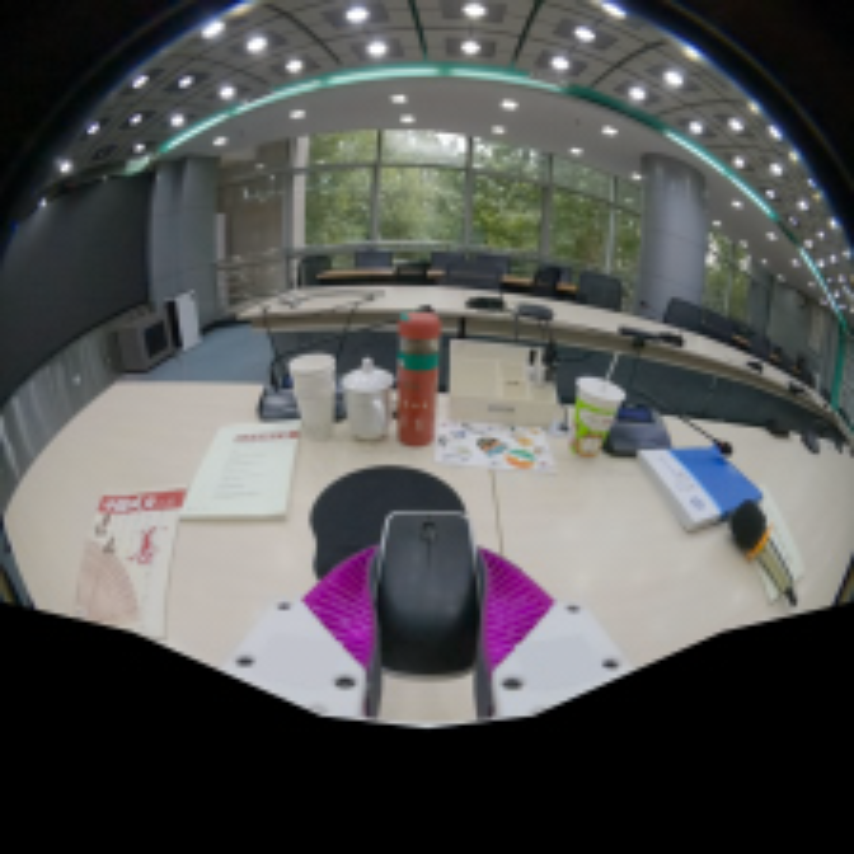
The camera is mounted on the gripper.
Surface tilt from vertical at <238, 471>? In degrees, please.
89 deg

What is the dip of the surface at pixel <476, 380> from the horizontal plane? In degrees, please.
32 deg

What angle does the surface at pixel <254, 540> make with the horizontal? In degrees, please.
0 deg

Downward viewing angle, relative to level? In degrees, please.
31 deg

